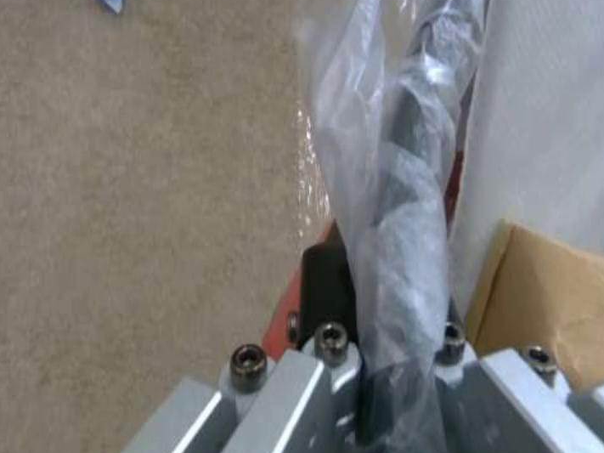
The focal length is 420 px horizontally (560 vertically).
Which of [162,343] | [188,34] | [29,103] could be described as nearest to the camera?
[162,343]

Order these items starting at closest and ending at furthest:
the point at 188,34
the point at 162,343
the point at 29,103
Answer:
1. the point at 162,343
2. the point at 29,103
3. the point at 188,34

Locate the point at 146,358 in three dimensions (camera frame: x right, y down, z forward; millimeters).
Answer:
(-155, 99, 423)

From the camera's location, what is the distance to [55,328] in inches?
16.33

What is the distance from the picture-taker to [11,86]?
19.53 inches

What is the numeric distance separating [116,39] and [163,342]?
1.018 feet

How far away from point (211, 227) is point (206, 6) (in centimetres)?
26.8

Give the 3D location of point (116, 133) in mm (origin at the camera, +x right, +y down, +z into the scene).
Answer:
(-218, -83, 505)

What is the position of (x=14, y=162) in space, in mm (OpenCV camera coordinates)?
(-309, -51, 464)

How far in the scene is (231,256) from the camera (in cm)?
48.2

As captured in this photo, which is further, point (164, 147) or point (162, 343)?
point (164, 147)

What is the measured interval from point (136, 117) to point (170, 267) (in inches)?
6.10

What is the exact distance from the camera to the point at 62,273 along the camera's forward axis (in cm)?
43.4

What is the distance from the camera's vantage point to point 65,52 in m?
0.528

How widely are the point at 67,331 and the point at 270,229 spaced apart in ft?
0.735

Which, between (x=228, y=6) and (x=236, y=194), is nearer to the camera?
(x=236, y=194)

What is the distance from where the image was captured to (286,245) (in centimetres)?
50.4

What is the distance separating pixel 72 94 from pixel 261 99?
22.7cm

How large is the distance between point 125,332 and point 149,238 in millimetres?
82

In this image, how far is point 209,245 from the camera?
48.0cm

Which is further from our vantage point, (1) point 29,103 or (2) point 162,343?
(1) point 29,103

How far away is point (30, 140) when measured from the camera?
478 millimetres

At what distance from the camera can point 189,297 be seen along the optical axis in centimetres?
45.4
